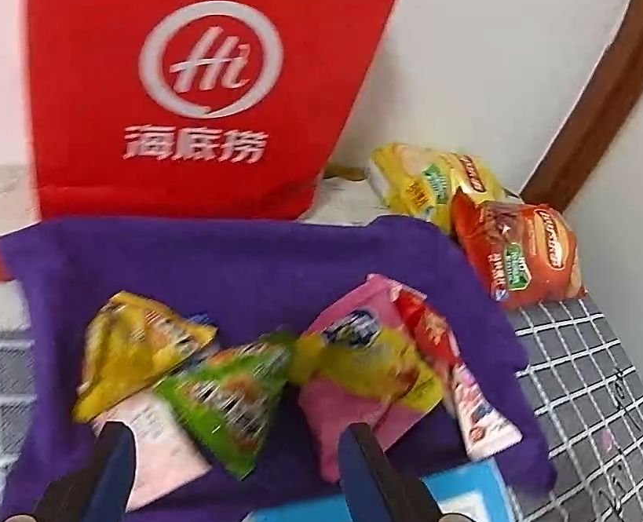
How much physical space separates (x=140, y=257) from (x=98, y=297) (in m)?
0.043

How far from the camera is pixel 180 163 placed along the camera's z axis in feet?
1.063

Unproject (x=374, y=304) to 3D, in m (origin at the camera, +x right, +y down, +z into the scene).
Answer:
(0.034, 0.027, 0.309)

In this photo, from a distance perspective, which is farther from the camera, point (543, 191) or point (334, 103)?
point (543, 191)

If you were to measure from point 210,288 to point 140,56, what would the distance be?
16.6 centimetres

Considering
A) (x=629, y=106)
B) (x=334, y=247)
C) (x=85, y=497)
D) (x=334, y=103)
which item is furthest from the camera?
(x=629, y=106)

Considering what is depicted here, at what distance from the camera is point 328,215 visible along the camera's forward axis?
46.3 centimetres

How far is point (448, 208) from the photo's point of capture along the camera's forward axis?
18.58 inches

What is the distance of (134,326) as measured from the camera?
23.5 centimetres

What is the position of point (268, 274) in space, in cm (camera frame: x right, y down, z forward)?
(-3.9, 1.0, 36.1)

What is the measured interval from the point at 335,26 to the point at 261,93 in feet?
0.216

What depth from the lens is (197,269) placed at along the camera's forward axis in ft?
1.103

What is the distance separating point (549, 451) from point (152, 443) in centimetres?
31.9

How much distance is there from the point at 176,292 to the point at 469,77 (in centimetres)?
42.0

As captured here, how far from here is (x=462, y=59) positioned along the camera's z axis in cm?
50.1

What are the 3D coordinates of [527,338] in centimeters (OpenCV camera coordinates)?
(20.4, 7.0, 44.2)

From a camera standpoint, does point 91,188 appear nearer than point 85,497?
No

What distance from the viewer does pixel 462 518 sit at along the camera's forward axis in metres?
0.077

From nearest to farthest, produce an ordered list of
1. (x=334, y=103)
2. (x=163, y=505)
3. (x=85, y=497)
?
(x=85, y=497) → (x=163, y=505) → (x=334, y=103)

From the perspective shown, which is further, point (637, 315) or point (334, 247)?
point (637, 315)

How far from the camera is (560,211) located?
72.3cm

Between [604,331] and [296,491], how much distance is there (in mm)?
450

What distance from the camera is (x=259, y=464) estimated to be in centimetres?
26.7
